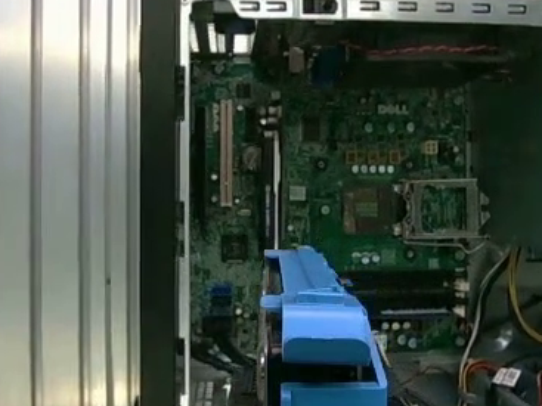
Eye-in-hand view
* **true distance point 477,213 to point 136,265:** 0.28 m
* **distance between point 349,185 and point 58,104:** 0.25 m
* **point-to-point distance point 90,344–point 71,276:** 0.06 m
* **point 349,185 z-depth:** 0.49 m
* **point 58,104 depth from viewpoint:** 0.49 m
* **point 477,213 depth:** 0.47 m
